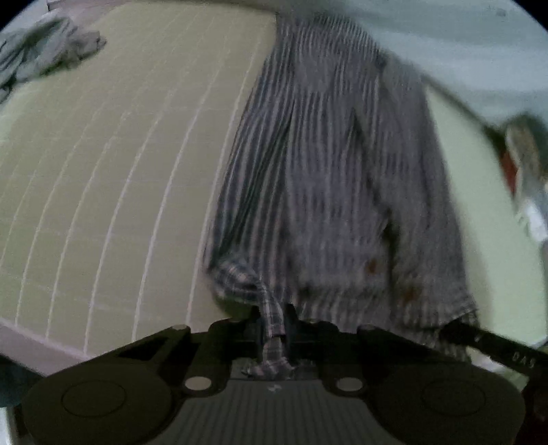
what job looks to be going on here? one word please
folding

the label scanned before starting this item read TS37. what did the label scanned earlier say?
the label said TS37.

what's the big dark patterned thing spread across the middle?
it's a piece of clothing that looks like a shirt.

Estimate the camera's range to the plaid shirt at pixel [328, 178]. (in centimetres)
23.1cm

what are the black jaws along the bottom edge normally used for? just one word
gripping

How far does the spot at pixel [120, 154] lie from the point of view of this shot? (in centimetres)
19.8cm

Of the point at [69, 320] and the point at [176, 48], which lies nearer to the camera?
the point at [69, 320]

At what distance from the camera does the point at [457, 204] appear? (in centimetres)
32.7cm

